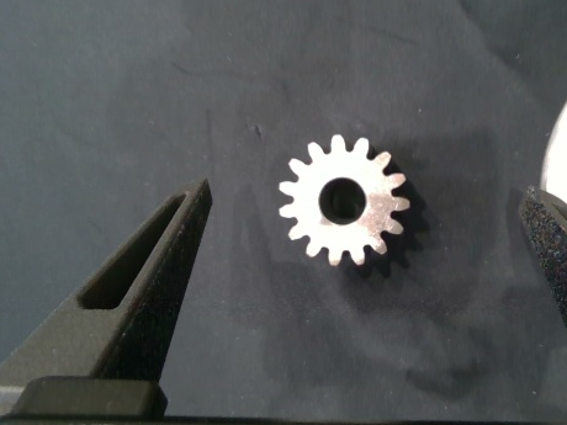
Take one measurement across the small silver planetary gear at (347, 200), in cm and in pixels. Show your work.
Real size ≈ 3.6 cm
Opposite edges: (293, 200), (407, 200)
Size in the image = 407 - 293 = 114 px
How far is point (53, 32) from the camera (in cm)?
16.1
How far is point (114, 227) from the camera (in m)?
0.165
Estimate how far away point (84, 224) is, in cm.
16.7
